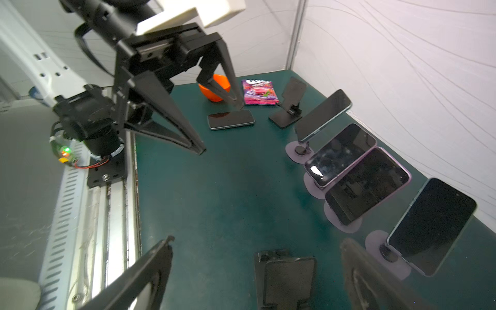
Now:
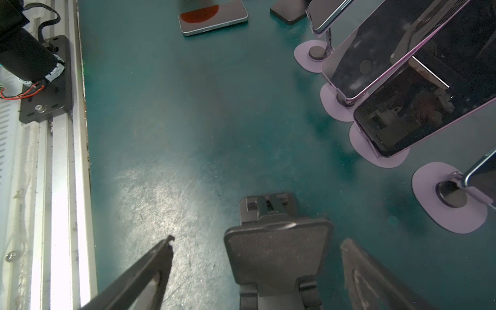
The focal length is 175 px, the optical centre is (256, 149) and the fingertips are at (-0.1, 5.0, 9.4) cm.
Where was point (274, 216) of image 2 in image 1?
[286, 258]
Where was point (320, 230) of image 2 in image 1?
[311, 263]
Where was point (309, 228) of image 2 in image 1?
[306, 261]
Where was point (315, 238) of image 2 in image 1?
[308, 268]
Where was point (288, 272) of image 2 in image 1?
[293, 295]
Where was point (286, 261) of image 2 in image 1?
[293, 285]
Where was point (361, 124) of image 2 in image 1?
[329, 203]
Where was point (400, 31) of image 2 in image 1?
[346, 153]
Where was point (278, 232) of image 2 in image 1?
[291, 263]
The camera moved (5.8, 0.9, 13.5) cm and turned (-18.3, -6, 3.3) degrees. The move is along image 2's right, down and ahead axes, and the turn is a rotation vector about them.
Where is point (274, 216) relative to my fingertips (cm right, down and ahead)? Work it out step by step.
In image 1: (286, 258)
Lens distortion: small
Corrected for the turn = (286, 258) rotated by (18.3, 6, -3.3) degrees = (304, 191)
Disparity in x = 304 − 274 = 30 px
Pixels from centre = 304 − 256 = 48 px
Depth = (focal length × move right − pixels from centre × move ahead) ÷ disparity = (175 × 5.8 − 48 × 13.5) ÷ 30 = (1015 − 648) ÷ 30 = 367 ÷ 30 = 12.2 cm
Right of the camera ≈ 1.2 cm
Down from the camera ≈ 4.4 cm
From the fingertips = (right, down, depth) − fingertips = (1.2, 4.4, 12.2) − (-0.1, 5.0, 9.4) = (1.3, -0.6, 2.8) cm
Between the fingers? no
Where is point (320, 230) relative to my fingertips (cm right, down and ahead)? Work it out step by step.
In image 1: (311, 263)
Lens distortion: small, but non-square pixels can throw off triangulation
Depth by eye ≈ 10.8 cm
Right of the camera ≈ 4.0 cm
Down from the camera ≈ 4.7 cm
From the fingertips = (right, down, depth) − fingertips = (4.0, 4.7, 10.8) − (-0.1, 5.0, 9.4) = (4.1, -0.3, 1.4) cm
Between the fingers? maybe
